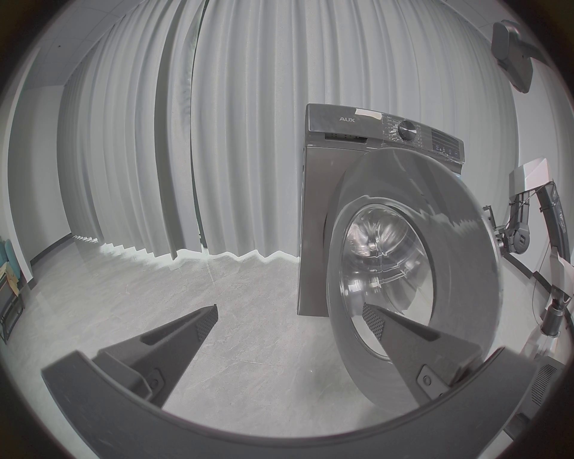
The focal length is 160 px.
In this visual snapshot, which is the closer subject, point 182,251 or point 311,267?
point 311,267

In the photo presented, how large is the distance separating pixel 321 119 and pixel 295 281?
0.835m

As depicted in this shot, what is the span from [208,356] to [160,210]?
0.904m

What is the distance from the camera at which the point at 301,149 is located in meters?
0.827

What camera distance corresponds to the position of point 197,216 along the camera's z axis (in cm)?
102.6

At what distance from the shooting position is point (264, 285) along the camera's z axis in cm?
88.9

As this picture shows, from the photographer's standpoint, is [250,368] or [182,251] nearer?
[250,368]

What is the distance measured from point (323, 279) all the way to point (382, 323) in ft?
1.711

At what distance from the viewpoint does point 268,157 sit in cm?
88.3

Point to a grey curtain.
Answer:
[178,150]

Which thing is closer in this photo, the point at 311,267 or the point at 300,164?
the point at 311,267

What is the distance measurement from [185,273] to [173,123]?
0.999 metres

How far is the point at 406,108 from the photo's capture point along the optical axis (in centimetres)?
69.6

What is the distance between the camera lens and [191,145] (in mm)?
822

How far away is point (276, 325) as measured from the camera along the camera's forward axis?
64.9 centimetres

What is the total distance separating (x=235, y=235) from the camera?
1.071 meters

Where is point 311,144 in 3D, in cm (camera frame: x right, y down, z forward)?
(7.0, -23.2, 39.2)

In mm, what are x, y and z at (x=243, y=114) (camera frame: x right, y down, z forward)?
(-262, -703, 804)
